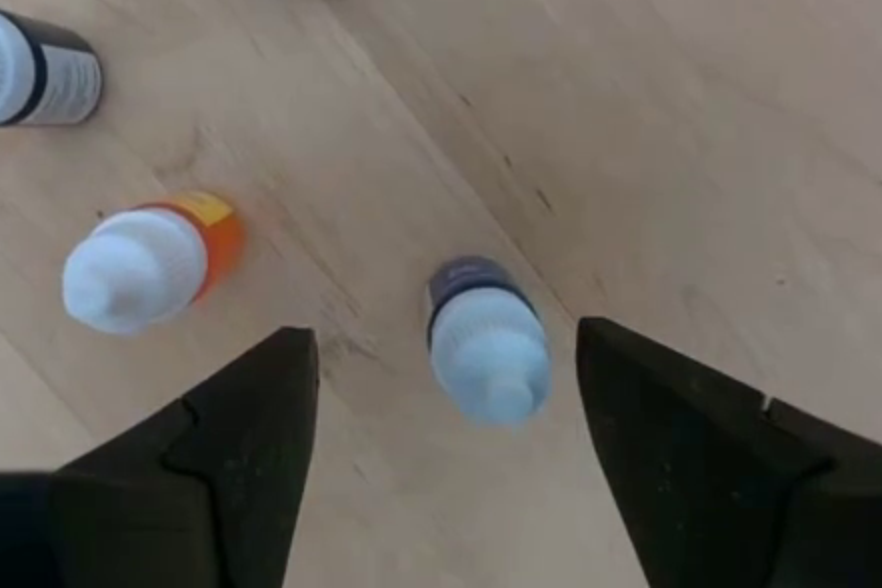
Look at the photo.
**Question:** Alignment to the orange-banded bottle at pixel (145, 261), two components please: lateral and vertical.
**Answer:** Left: 43 mm and up: 22 mm

**Question:** How far from the tips of my gripper is the blue-banded bottle at pixel (489, 343)?
**Answer:** 22 mm

